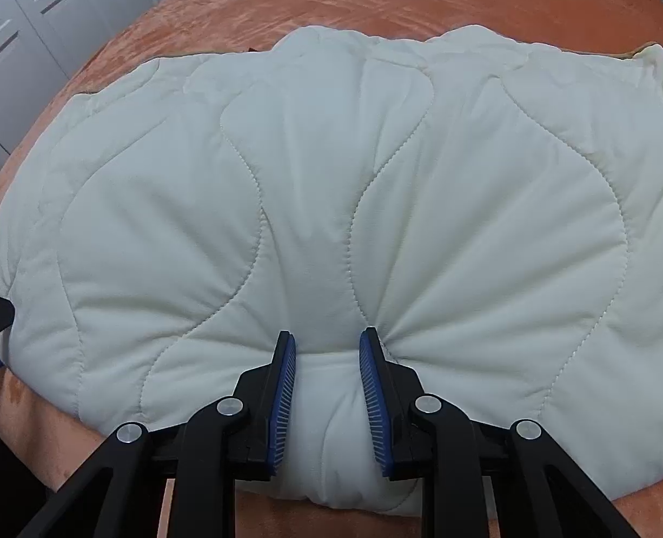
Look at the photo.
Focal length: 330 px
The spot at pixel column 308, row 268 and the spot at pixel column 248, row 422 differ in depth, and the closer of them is the spot at pixel column 248, row 422.
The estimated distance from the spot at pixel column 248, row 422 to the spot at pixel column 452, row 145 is 11.8 centimetres.
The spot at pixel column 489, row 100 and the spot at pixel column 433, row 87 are 2.6 centimetres apart.
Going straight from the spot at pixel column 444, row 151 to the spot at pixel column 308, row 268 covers 6.9 centimetres.
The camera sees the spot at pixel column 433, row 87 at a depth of 13.2 centimetres.
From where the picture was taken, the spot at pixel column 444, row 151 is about 12.0 centimetres away.
